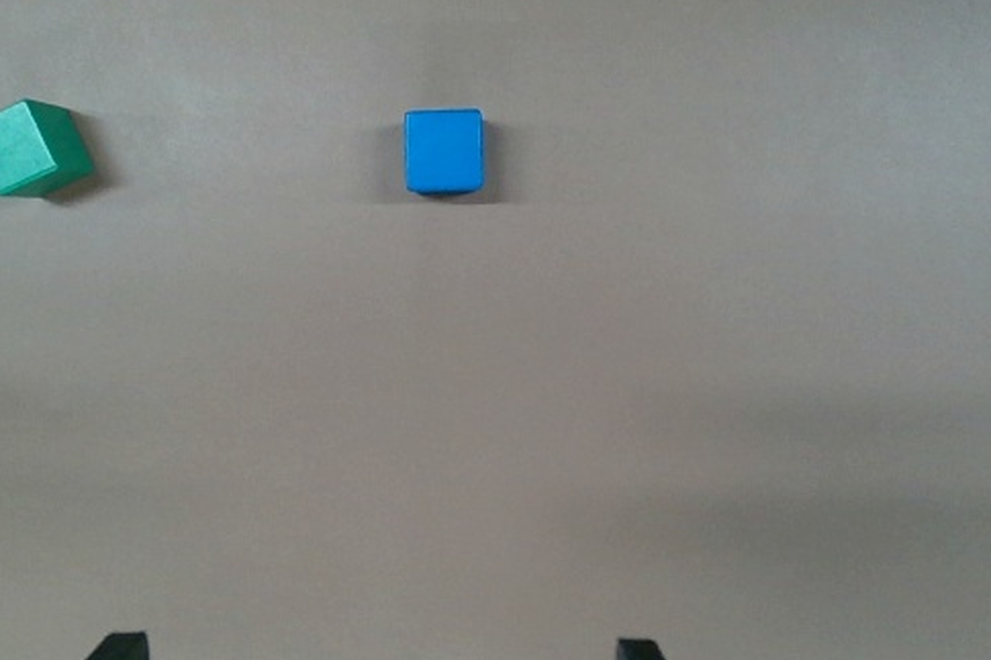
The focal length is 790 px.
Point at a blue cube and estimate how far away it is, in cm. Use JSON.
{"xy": [442, 139], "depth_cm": 49.6}
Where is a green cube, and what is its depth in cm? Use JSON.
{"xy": [27, 146], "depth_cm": 51.8}
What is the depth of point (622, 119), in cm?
53.8
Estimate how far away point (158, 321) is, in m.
0.588
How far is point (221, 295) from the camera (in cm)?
58.1
